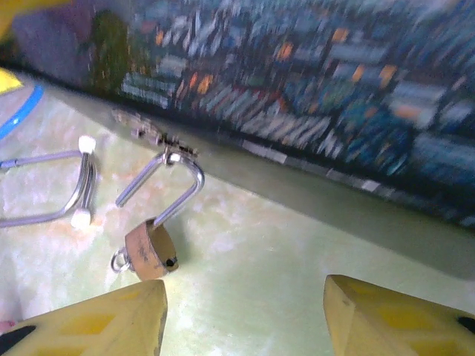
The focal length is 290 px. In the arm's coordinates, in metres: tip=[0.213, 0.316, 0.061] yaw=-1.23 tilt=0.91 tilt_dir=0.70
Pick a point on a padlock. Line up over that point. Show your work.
Padlock: at (152, 251)
Where the gripper would land: (288, 293)
Gap right in the picture ≈ -0.063 m
Gap up in the picture ≈ 0.021 m
Picture right, in the arm's axes = (cos(yaw), sin(yaw)) = (cos(-1.23), sin(-1.23)) = (0.334, -0.942)
Picture up, in the arm's axes = (-sin(yaw), cos(yaw)) = (0.942, 0.334)
Move = gap right × picture right + gap up × picture up = -0.063 × (0.334, -0.942) + 0.021 × (0.942, 0.334) = (-0.001, 0.066) m
Goal = tip + move = (0.213, 0.316) + (-0.001, 0.066) = (0.212, 0.382) m
Distance to move = √((-0.001)² + 0.066²) = 0.066 m
Lined up already (within 0.02 m)? 0.066 ≥ 0.02, so no
